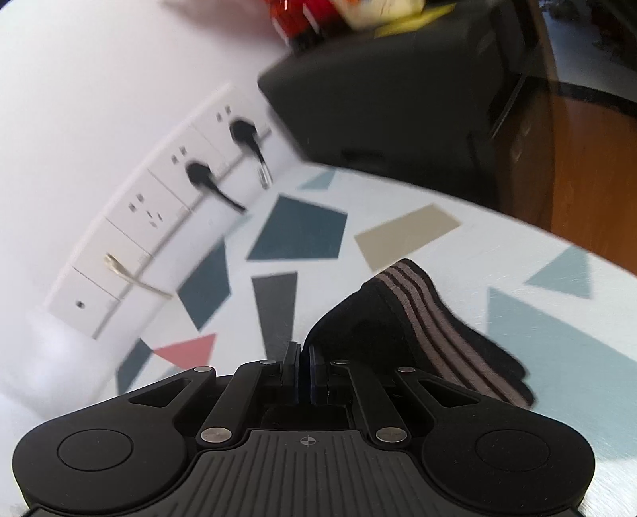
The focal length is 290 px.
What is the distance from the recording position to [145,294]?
1.308ft

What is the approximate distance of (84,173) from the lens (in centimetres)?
29.1

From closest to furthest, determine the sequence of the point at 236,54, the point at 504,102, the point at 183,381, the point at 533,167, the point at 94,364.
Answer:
the point at 183,381 < the point at 504,102 < the point at 533,167 < the point at 236,54 < the point at 94,364

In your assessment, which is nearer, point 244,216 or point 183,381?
point 183,381

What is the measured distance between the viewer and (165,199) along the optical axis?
0.364m

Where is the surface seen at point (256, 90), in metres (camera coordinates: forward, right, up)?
(0.368, -0.066, 0.268)

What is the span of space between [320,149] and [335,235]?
153mm

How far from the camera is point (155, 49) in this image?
270 millimetres

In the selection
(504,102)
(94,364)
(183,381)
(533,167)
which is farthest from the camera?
(94,364)

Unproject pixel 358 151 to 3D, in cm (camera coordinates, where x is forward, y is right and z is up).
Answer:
(31.7, 6.4, 14.2)

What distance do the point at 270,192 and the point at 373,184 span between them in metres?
0.169

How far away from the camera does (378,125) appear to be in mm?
257

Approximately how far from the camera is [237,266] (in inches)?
13.89

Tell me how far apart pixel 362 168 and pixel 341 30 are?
0.177m

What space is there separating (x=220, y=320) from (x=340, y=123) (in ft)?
0.834

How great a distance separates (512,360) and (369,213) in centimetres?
18.9

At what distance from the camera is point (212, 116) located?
353 mm

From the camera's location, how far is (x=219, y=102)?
1.149 ft

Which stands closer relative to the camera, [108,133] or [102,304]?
[108,133]

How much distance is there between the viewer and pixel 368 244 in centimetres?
25.9

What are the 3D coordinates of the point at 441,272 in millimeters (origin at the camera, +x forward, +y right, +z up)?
(203, 102, 2)

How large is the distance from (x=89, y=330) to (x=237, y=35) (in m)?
0.489

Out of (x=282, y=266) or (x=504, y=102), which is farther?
(x=282, y=266)
